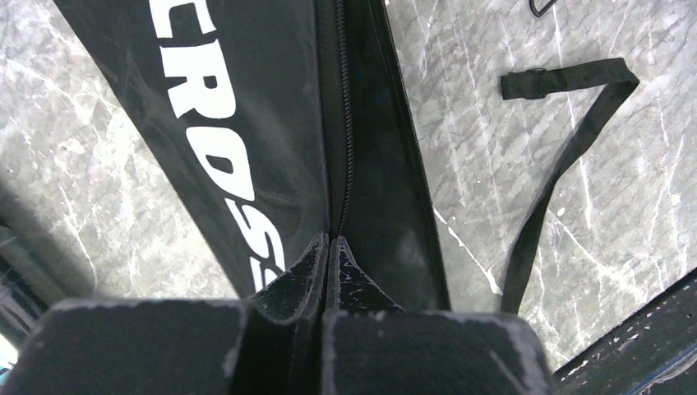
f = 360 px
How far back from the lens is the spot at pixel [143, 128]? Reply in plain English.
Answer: From the lens, the spot at pixel [143, 128] is about 26.7 centimeters away.
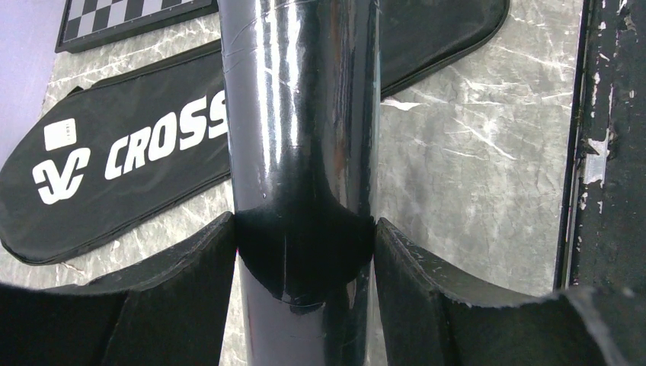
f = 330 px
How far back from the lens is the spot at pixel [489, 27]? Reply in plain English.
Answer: From the lens, the spot at pixel [489, 27] is about 24.1 centimeters away.
